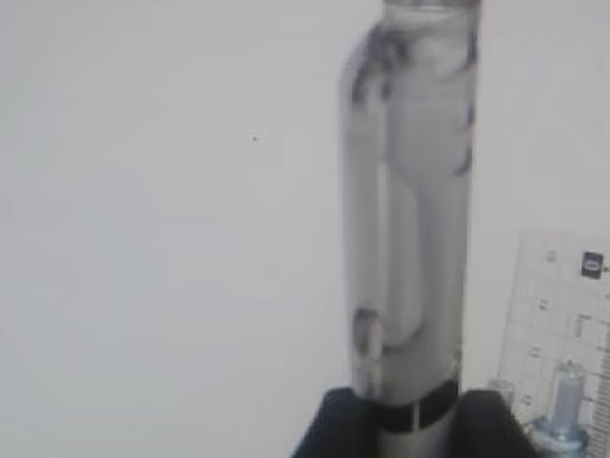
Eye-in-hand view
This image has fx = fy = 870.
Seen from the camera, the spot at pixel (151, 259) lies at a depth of 42.2cm.
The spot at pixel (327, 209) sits 45.3cm from the camera.
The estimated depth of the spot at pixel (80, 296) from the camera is 40.1cm.
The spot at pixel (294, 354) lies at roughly 36.4cm from the camera.
